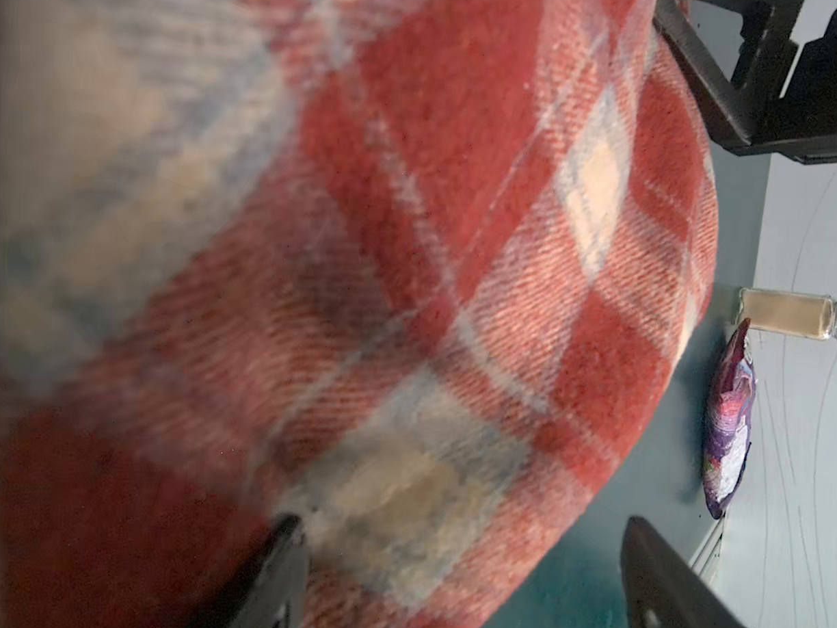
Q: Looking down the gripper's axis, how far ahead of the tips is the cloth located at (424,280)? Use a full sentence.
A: Along the tool axis, the cloth located at (424,280) sits beyond the tool tip by 2.2 centimetres.
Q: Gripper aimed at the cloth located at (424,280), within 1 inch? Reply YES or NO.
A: NO
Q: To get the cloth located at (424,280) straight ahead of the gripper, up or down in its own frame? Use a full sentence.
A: For pointing at the cloth located at (424,280), the required vertical shift in the end effector's frame is up.
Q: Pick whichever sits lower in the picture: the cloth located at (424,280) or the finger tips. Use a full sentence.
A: The finger tips are lower in the picture.
